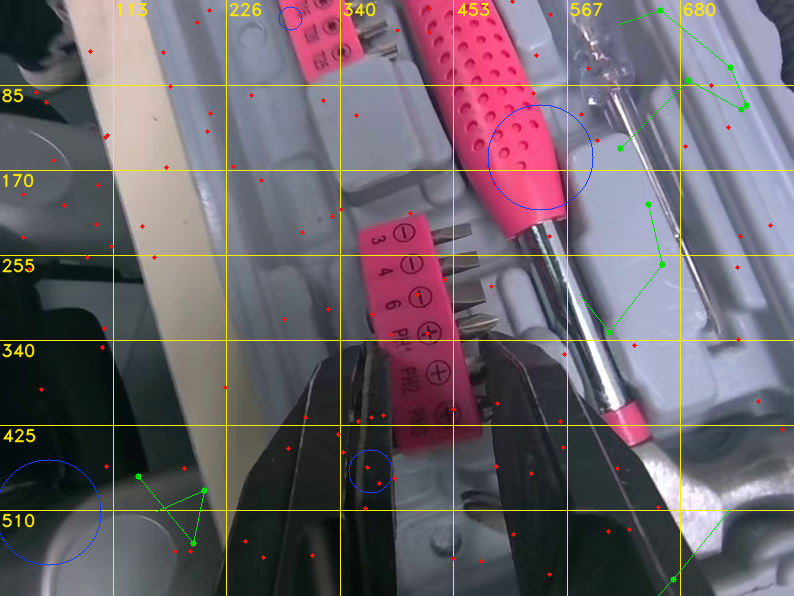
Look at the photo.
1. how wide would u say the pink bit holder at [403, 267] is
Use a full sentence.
In reality, the pink bit holder at [403, 267] is 1.6 centimeters wide.
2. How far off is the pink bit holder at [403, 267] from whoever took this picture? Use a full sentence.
From the viewpoint of this photo, the pink bit holder at [403, 267] is 10.2 centimeters away.
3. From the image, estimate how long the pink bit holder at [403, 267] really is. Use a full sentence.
Measured along its longest side, the pink bit holder at [403, 267] is about 4.8 centimeters.
